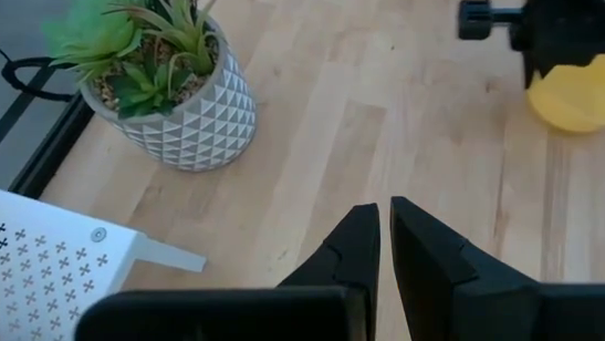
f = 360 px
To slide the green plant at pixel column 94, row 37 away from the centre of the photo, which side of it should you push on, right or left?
right
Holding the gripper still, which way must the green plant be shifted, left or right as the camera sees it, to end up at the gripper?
right
